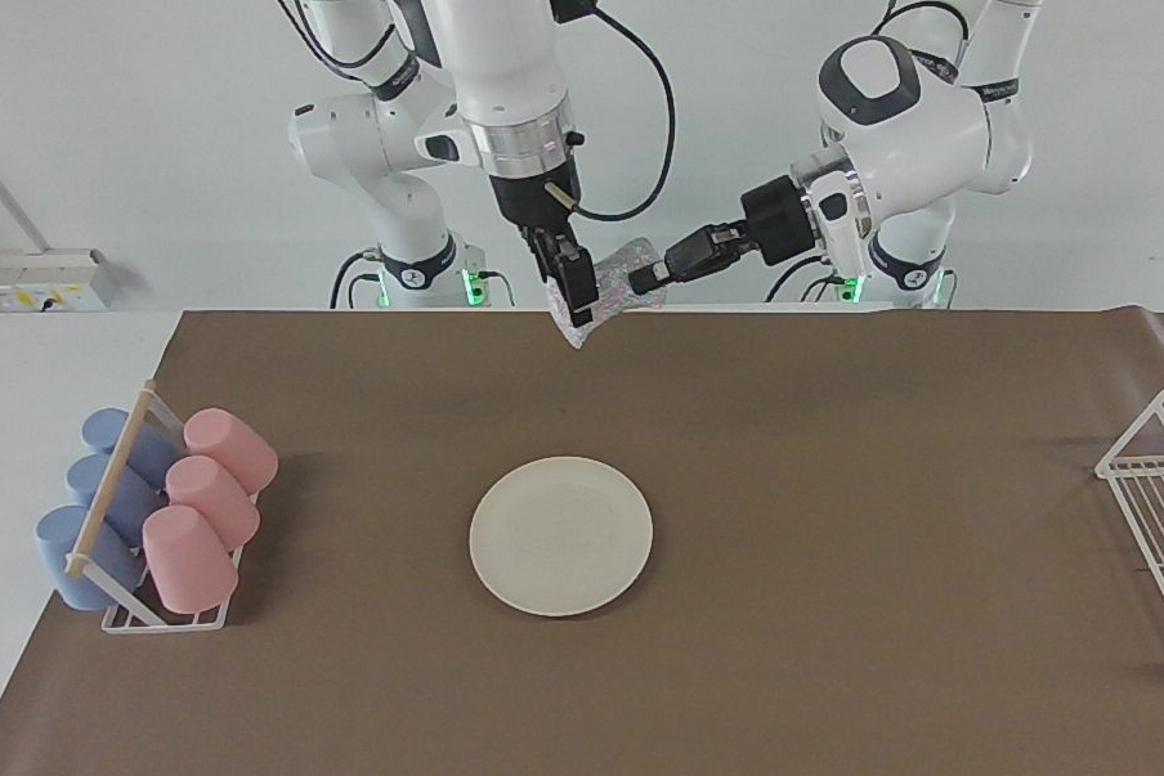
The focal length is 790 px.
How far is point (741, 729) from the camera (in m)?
0.87
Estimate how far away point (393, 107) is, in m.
1.07
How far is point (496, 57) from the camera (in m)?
0.56
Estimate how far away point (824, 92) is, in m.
0.75
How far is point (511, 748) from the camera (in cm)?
85.7
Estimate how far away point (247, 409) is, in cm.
111.6
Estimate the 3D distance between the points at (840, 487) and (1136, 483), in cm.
39.3
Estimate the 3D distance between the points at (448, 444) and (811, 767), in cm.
62.8
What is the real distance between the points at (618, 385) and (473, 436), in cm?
22.2
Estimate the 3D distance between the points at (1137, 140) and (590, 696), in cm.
172.0
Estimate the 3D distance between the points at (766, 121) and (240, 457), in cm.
125.8
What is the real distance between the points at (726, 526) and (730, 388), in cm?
24.1
